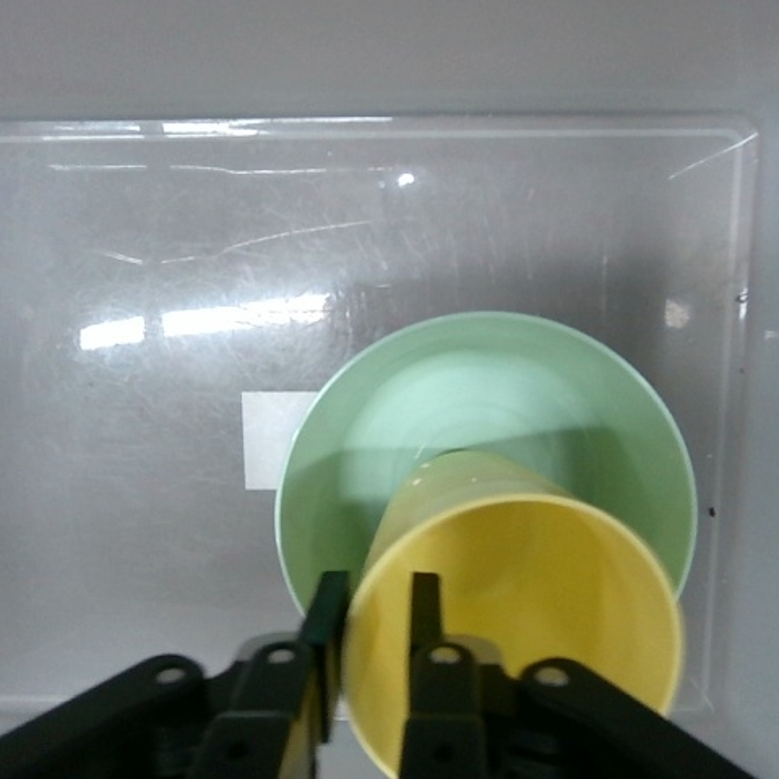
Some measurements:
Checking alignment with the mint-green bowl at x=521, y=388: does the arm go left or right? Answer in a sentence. The side of the gripper that the mint-green bowl is on is the right.
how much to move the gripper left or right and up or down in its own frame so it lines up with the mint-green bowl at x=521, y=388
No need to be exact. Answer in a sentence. It's 5 centimetres to the right and 6 centimetres up in the gripper's frame.
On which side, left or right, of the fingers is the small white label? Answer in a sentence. Aligning the TCP with the small white label requires a shift to the left.
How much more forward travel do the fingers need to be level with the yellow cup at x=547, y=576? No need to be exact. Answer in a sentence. Along the tool axis, the yellow cup sits beyond the tool tip by 3 centimetres.
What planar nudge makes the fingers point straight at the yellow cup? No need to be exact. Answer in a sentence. The in-plane displacement between the gripper axis and the yellow cup amounts to 5 centimetres to the right and 0 centimetres up.
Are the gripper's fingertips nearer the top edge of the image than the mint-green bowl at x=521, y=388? No.
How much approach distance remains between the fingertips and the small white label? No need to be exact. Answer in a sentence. Counting only the direction the gripper points, the small white label is ahead of the jaw tips by 6 centimetres.
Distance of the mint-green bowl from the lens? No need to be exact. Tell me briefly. The scene depth at the mint-green bowl is 22 centimetres.
